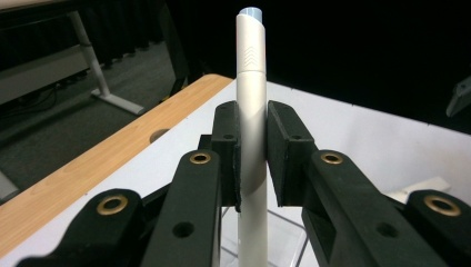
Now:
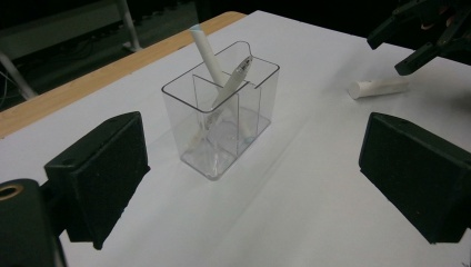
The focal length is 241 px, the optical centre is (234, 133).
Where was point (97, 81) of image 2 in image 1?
[40, 203]
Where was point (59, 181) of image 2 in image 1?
on the gripper
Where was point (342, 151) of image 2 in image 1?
out of view
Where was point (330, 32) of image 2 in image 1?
[329, 102]
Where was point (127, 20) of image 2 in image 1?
[94, 68]
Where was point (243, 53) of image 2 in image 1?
hidden
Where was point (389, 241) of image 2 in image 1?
out of view
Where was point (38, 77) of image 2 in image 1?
out of view
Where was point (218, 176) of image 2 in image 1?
out of view
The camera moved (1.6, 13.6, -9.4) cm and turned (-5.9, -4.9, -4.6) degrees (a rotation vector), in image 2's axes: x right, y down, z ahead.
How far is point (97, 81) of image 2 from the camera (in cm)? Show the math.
In image 1: (40, 203)
Lens distortion: small
Without the rotation = (40, 203) rotated by (5.9, 4.9, 4.6) degrees = (72, 160)
Parallax in y = 160 − 81 = 79 px
Pixels from centre = 160 − 133 = 27 px
Depth = (focal length × move down − pixels from centre × move ahead) ÷ parallax = (241 × 13.6 − 27 × (-9.4)) ÷ 79 = (3277.6 − (-253.8)) ÷ 79 = 3531.4 ÷ 79 = 44.7 cm
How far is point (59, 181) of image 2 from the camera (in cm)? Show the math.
In image 1: it moves with the camera, so can't triangulate
Estimated depth ≈ 6.0 cm
